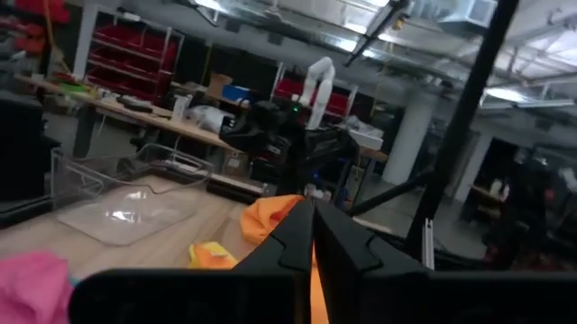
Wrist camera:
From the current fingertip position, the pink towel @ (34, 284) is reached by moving 24.9 centimeters to the left, 14.2 centimeters down and 11.7 centimeters forward.
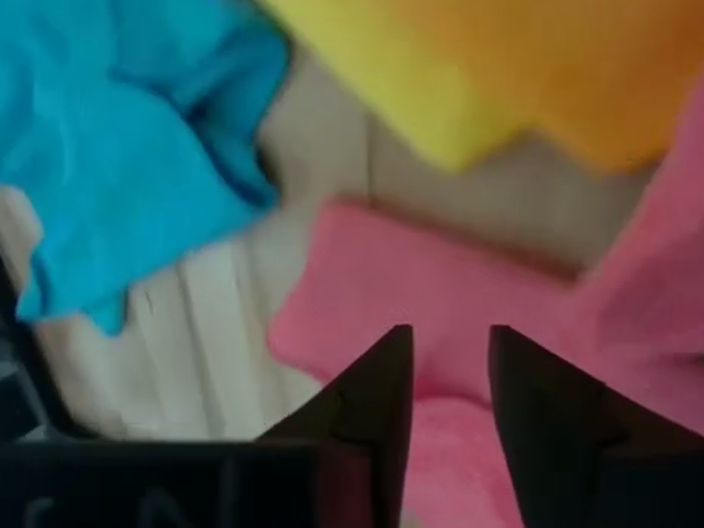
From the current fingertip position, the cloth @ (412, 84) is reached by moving 1.1 centimeters to the left, 5.7 centimeters up and 6.4 centimeters forward.
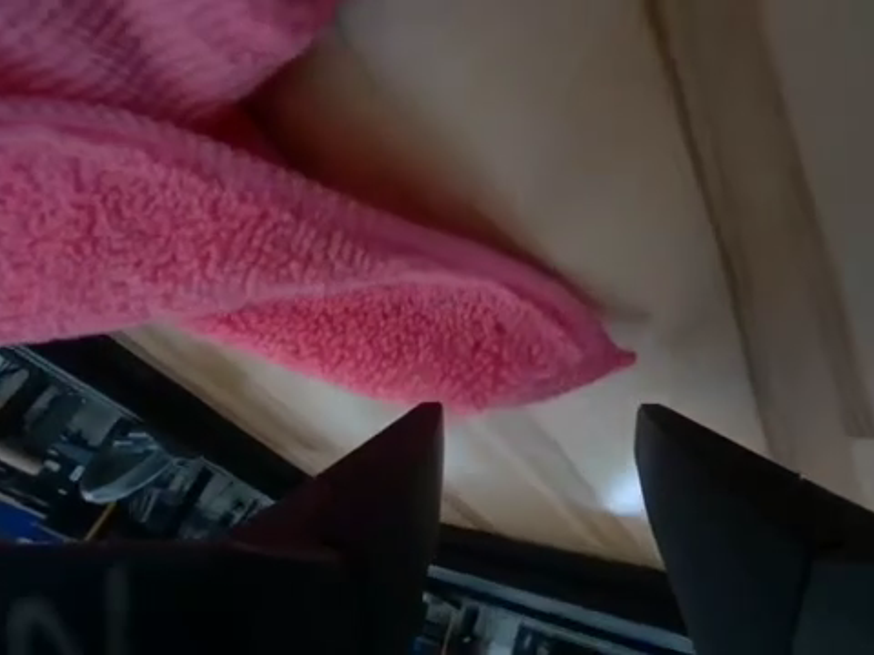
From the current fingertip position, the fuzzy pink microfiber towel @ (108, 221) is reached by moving 7.8 centimeters to the left, 3.9 centimeters up and 0.5 centimeters forward.
